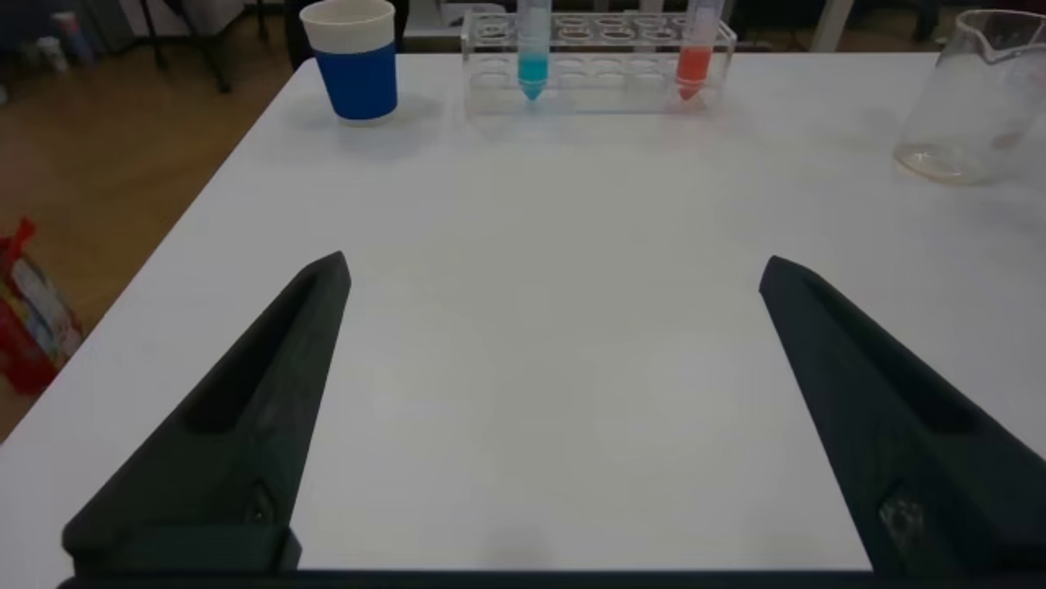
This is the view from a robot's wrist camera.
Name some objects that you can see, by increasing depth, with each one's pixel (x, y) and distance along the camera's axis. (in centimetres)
1. clear glass beaker: [986, 89], 36.8 cm
2. blue and white cup: [353, 44], 43.1 cm
3. tube with red liquid: [701, 28], 45.3 cm
4. tube with blue liquid: [536, 71], 48.0 cm
5. clear test tube rack: [598, 62], 57.1 cm

